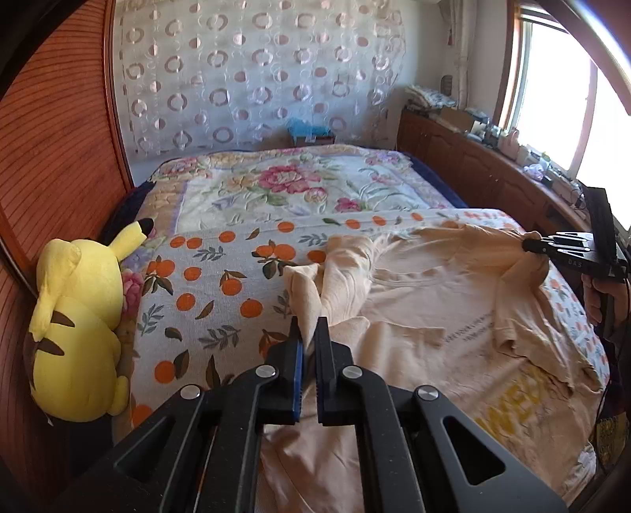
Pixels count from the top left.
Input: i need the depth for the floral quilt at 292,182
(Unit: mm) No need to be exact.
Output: around 931 mm
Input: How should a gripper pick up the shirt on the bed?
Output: Pinch the fabric gently
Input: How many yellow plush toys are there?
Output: One
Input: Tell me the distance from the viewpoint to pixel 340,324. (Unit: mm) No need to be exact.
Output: around 183 mm
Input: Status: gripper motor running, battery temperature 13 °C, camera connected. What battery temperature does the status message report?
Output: 13 °C
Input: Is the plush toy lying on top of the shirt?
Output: No
